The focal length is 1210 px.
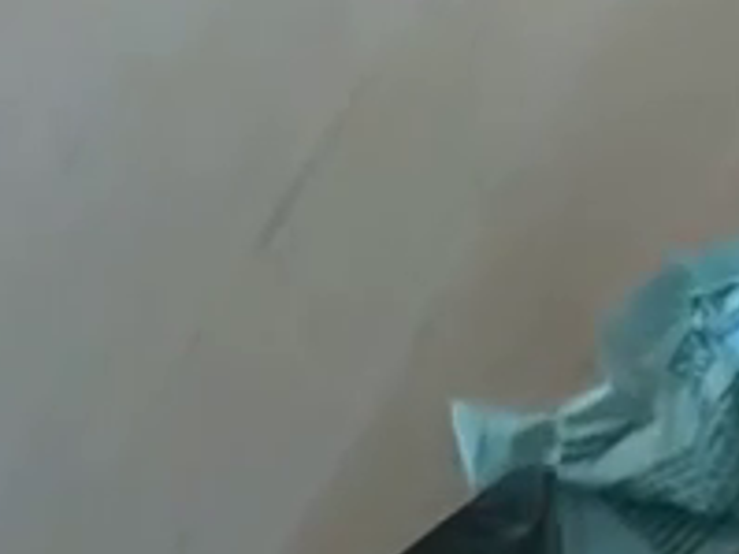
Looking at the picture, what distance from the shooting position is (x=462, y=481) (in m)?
0.12

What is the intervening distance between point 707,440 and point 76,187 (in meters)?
0.06

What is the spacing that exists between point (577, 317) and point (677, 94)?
23mm

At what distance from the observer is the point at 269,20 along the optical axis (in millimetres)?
119

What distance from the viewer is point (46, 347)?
0.12 meters

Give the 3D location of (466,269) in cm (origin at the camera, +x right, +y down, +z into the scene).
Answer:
(0.9, -0.1, 11.5)

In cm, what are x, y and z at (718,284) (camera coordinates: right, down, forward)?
(2.9, 0.1, 9.9)

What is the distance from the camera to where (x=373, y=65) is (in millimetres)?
117

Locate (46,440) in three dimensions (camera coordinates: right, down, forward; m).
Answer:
(-0.029, 0.015, 0.122)

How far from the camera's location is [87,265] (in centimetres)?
12.2

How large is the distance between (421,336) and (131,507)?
0.104ft

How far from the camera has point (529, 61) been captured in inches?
4.50

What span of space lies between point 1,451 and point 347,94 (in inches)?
1.83

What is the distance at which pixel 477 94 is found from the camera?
115 millimetres

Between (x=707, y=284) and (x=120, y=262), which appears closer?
(x=707, y=284)

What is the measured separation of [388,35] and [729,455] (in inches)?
1.99

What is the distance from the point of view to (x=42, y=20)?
123 mm

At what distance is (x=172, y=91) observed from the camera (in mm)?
121

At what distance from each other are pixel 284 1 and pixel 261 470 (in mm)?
44
